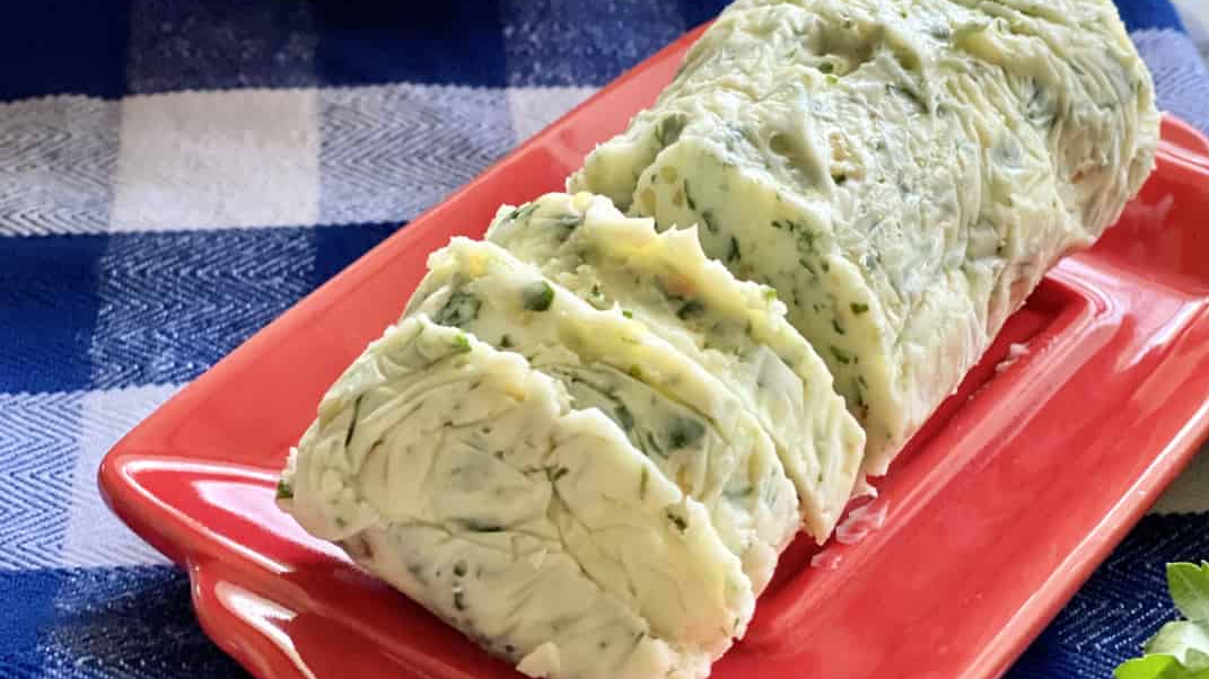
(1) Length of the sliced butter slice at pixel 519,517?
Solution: It's 5.1 cm long.
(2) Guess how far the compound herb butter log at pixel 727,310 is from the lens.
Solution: It's roughly 35.6 cm from the lens.
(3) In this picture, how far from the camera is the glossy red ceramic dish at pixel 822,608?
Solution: Roughly 37.1 cm from the viewpoint.
